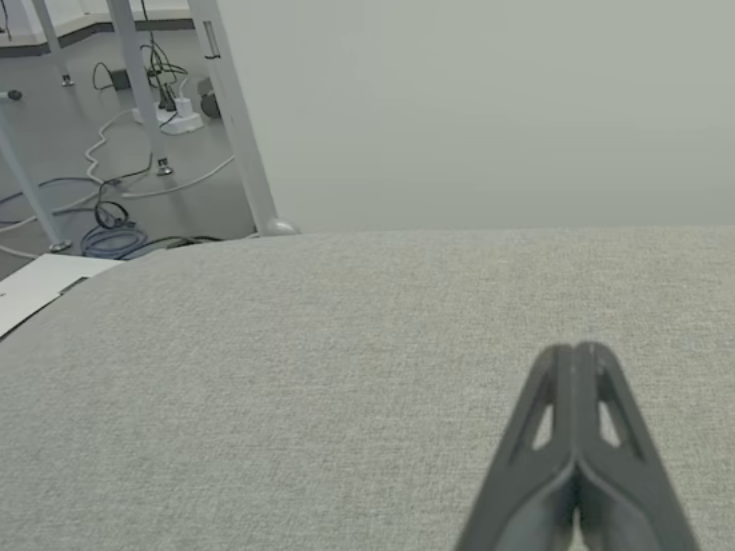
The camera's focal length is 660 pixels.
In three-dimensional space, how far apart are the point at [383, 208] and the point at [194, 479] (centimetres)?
48.8 centimetres
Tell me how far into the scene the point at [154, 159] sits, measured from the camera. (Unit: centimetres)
176.1 centimetres
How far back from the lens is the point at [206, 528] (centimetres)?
27.4 centimetres
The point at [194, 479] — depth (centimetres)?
30.0 centimetres
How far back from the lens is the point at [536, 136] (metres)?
0.646 metres
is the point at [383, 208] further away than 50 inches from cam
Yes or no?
no
